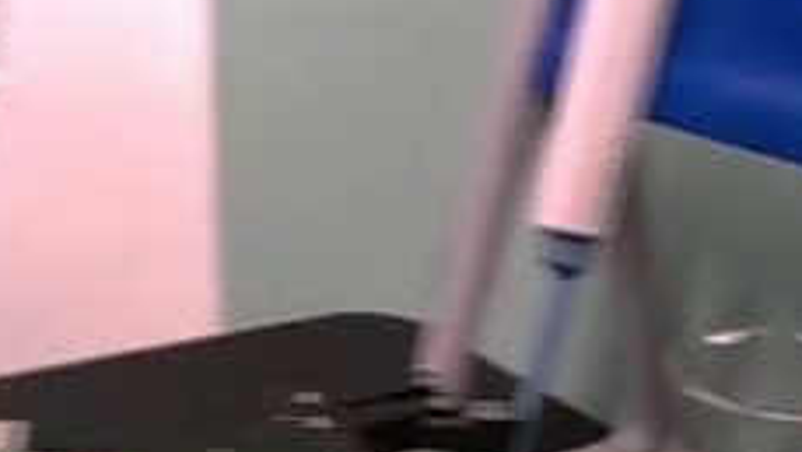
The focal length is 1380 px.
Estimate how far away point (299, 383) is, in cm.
77.5
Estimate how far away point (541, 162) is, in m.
0.550
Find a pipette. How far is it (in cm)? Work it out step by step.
Pixel: (621, 19)
Edges: (540, 160), (625, 181)
Size in pixels = sqrt((625 - 540)^2 + (181 - 160)^2) = 88 px
Physical size: about 3.3 cm
Distance = focal length * physical size / size in pixels = 1380 * 3.3 / 88 = 51.8 cm
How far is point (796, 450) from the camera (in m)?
0.481
